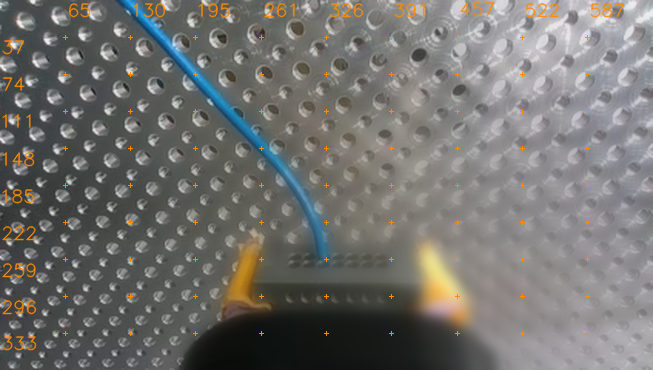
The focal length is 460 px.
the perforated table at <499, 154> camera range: 25.3 centimeters
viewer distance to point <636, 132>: 24.0 centimeters
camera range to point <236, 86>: 24.8 centimeters
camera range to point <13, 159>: 28.1 centimeters
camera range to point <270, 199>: 27.8 centimeters
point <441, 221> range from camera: 27.3 centimeters
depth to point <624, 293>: 28.4 centimeters
